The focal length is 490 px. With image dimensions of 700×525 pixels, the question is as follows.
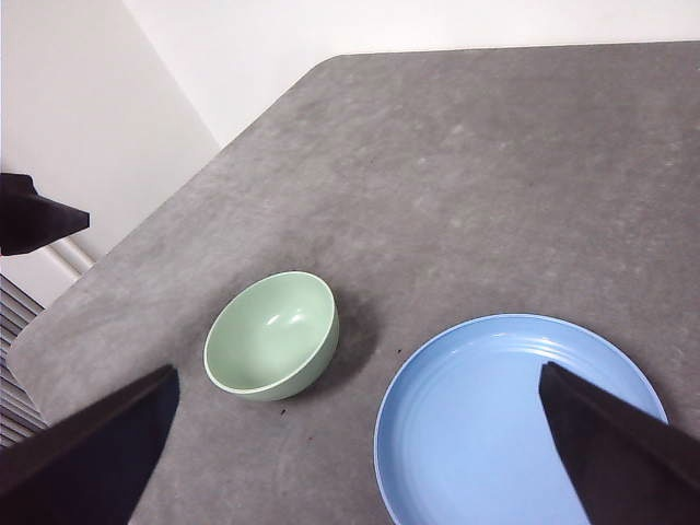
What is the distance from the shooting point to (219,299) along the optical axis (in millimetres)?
614

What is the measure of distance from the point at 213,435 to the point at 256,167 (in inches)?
18.19

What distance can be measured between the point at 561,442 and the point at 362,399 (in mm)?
342

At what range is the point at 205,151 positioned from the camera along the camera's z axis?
144.1cm

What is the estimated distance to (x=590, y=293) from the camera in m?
0.427

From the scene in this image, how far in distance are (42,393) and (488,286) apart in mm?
552

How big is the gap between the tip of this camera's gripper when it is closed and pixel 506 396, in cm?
30.2

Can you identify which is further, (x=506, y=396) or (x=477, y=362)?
(x=477, y=362)

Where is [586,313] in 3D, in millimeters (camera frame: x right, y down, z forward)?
(192, 44, 417)

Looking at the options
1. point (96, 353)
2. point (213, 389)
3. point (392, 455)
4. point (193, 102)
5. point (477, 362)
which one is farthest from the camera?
point (193, 102)

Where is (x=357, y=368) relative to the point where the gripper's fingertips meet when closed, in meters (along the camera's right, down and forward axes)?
(-0.003, 0.072, 0.342)

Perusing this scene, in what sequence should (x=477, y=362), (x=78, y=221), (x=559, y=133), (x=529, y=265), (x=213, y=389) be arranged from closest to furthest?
(x=78, y=221) → (x=477, y=362) → (x=529, y=265) → (x=213, y=389) → (x=559, y=133)

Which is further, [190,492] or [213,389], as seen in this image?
[213,389]

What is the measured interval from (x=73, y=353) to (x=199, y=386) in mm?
232

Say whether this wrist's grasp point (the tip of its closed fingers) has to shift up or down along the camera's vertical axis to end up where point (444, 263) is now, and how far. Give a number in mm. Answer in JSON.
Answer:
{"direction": "up", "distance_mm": 27}

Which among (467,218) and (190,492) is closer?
(190,492)

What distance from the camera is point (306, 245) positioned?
24.44 inches

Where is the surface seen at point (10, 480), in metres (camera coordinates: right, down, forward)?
(-0.052, 0.033, 0.073)

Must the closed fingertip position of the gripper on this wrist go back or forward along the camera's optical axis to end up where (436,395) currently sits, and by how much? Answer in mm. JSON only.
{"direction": "forward", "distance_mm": 285}

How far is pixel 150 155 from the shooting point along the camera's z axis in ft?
4.289

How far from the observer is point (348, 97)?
85.2 cm

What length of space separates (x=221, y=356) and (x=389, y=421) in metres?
0.193

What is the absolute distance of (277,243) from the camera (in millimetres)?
646

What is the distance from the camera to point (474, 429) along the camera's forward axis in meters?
0.382

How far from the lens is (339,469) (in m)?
0.403

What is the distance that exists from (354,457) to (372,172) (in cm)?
39.1

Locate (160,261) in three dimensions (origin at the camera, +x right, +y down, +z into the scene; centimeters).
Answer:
(-28.8, 0.1, 71.8)
